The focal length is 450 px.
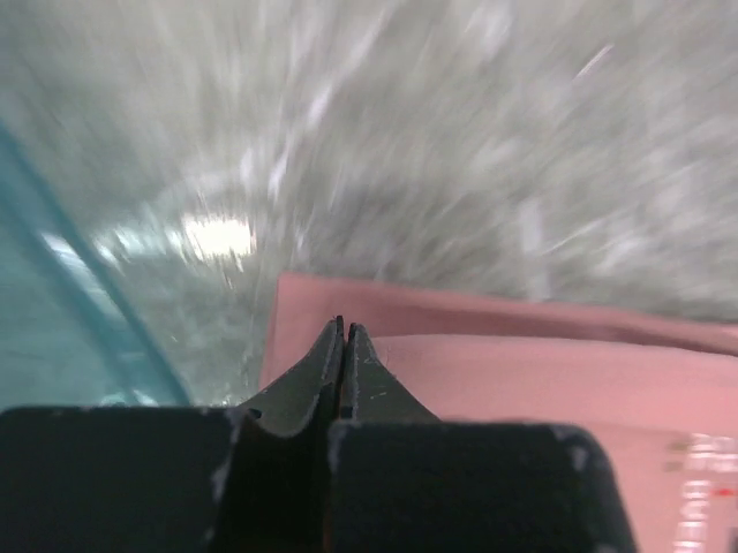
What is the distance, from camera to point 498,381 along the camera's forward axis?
0.836 ft

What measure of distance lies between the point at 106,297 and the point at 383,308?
138 mm

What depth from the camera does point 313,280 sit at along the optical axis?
237 millimetres

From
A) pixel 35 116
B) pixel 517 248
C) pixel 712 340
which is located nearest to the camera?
pixel 35 116

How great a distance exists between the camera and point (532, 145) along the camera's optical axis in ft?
0.835

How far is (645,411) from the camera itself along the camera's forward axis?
27.9 cm

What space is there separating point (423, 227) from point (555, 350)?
105 mm

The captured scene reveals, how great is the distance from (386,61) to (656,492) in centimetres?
31.8

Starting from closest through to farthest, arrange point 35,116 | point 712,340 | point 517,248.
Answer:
1. point 35,116
2. point 517,248
3. point 712,340

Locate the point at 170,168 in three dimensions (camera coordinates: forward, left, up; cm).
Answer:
(21.9, 9.6, 5.4)

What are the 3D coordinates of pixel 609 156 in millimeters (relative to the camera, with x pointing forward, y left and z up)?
(265, -143, 73)

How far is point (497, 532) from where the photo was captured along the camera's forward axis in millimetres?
29

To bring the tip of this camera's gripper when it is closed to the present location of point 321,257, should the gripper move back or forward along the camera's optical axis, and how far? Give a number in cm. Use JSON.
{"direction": "forward", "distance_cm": 8.9}

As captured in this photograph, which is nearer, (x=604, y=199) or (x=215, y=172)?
(x=215, y=172)

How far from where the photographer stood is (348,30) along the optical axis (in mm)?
229

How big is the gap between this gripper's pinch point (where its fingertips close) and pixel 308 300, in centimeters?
9.1

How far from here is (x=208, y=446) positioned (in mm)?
33

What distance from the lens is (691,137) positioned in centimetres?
27.4

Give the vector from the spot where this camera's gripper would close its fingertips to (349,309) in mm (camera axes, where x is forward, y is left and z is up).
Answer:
(90, 3, 2)

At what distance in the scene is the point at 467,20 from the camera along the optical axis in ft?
0.788

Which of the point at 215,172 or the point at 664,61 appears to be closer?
the point at 215,172

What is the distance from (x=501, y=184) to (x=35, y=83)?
23.5 cm

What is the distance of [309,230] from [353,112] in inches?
2.58

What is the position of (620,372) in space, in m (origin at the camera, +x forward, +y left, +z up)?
(0.268, -0.152, -0.056)

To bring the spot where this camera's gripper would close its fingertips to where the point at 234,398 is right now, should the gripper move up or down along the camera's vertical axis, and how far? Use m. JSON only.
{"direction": "down", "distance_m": 0.045}

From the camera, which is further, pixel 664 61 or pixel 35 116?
pixel 664 61

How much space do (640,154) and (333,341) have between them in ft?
0.801
